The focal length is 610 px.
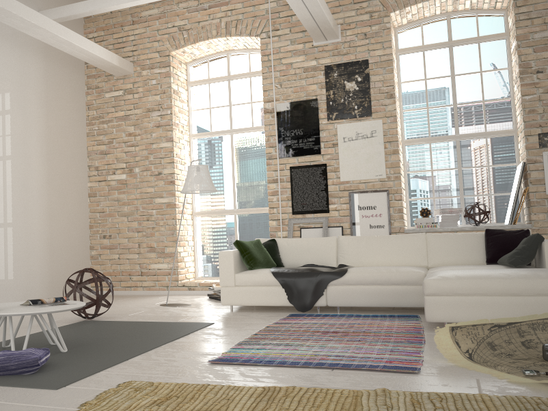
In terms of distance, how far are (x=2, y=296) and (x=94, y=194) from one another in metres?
2.59

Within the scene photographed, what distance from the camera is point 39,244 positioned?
823 cm

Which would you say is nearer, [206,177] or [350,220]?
[206,177]

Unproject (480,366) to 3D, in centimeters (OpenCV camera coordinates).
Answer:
(116, 92, 376)

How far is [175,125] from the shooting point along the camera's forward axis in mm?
9311

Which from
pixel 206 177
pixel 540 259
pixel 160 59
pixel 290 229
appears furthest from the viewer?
pixel 160 59

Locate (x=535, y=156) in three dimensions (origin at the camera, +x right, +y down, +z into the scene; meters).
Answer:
(3.10, -0.60, 7.99)

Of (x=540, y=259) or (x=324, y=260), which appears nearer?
(x=540, y=259)

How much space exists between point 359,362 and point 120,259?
620cm

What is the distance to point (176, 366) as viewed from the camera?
12.5 feet

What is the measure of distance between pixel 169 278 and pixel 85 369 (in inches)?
215

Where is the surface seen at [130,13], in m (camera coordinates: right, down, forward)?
(-2.27, -3.09, 9.50)

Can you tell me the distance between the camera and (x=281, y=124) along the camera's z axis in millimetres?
8769

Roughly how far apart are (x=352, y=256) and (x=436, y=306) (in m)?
2.04

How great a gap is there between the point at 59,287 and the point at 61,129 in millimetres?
2407

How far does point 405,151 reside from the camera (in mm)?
9029

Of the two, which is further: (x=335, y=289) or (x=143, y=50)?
(x=143, y=50)

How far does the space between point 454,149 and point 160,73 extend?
4.41 metres

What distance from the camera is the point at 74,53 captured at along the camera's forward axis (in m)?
8.19

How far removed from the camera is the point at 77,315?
20.2 ft

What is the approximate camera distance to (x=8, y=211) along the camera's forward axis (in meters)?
7.61

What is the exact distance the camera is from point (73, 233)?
908 cm

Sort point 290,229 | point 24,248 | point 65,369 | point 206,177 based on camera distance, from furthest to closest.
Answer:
point 290,229 → point 24,248 → point 206,177 → point 65,369
